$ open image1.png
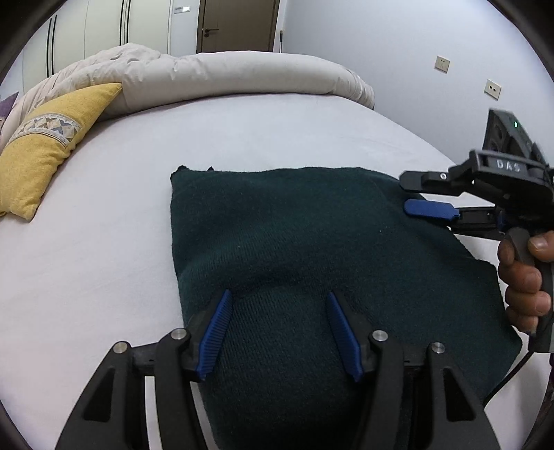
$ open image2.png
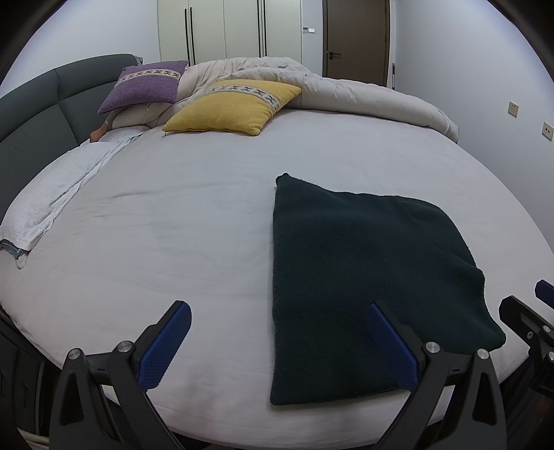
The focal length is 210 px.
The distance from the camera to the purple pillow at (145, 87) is 66.2 cm.
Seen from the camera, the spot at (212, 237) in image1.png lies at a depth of 14.5 cm.
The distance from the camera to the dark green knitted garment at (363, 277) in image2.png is 17.8 cm.
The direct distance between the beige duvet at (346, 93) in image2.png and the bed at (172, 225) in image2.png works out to 83.7 cm.
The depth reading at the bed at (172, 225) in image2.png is 30.6 cm.
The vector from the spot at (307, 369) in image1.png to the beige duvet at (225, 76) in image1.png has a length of 59.2 cm.
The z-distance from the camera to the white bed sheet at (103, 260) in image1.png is 14.7 cm.
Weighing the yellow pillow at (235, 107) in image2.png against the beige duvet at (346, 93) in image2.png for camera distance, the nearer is the yellow pillow.
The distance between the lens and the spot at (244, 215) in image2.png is 31.6 cm.
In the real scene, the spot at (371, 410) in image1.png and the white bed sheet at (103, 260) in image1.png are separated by 21.6 cm, point to point.
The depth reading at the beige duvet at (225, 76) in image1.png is 41.1 cm.
